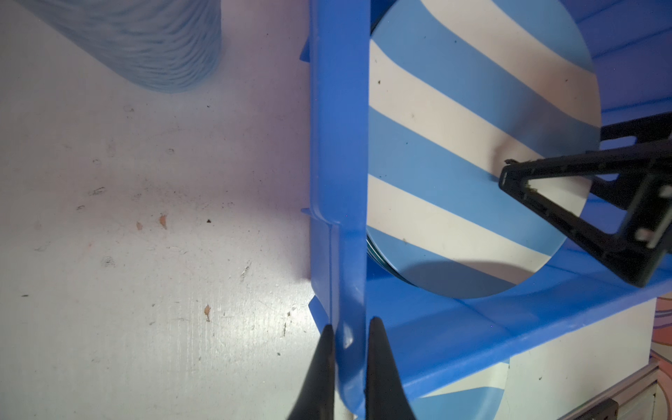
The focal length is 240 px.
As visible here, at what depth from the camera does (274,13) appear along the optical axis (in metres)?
0.161

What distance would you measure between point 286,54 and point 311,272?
5.88 inches

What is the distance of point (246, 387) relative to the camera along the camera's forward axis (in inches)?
6.84

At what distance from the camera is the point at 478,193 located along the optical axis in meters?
0.165

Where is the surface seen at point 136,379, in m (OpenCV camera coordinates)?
(-0.126, 0.102, 0.148)

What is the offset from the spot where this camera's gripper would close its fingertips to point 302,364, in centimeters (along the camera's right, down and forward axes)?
(-2.7, 6.8, 9.5)

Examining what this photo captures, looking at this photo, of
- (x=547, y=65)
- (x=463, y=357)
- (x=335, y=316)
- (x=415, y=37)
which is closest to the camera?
(x=335, y=316)

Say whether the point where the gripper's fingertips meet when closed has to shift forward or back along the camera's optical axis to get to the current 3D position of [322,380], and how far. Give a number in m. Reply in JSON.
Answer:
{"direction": "back", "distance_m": 0.028}

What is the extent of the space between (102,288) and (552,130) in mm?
316

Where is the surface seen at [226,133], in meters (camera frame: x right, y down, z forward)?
(-0.073, -0.045, 0.156)

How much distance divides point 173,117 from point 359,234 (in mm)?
137

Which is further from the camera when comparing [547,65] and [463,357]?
[547,65]

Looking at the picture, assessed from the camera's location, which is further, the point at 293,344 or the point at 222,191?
the point at 293,344

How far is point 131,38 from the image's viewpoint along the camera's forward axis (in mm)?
83

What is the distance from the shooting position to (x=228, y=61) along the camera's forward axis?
0.502 ft

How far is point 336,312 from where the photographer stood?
0.091 m

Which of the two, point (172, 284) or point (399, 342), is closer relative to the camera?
point (399, 342)

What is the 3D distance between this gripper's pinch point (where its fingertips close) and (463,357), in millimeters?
73

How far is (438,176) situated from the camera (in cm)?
15.6

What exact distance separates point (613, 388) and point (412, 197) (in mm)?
592

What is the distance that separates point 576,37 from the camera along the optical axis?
171mm

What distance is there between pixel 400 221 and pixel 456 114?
75mm

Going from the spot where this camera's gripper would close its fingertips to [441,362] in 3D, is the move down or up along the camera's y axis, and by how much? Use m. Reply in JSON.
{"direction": "down", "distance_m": 0.020}

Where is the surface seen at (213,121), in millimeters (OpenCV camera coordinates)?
(-80, -51, 153)

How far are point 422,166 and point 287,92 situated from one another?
106 millimetres

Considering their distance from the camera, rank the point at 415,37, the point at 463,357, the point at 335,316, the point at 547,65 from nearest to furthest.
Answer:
the point at 335,316 → the point at 463,357 → the point at 415,37 → the point at 547,65

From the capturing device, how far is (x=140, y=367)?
148 mm
